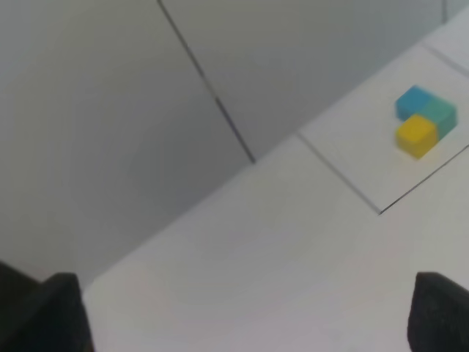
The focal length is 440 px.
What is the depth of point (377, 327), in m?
0.518
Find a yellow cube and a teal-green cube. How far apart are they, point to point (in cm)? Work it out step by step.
Yellow cube: at (418, 135), depth: about 59.2 cm
Teal-green cube: at (438, 110), depth: about 59.9 cm
Gap in the image plane: about 4.5 cm
Depth gap = 59.9 - 59.2 = 0.7 cm
Total distance = sqrt(gap in the image plane^2 + depth gap^2) = sqrt(4.5^2 + 0.7^2) = 4.6 cm
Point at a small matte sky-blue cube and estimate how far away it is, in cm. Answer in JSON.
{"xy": [415, 98], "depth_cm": 63.1}
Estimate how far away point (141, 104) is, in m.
0.577
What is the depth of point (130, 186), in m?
0.649
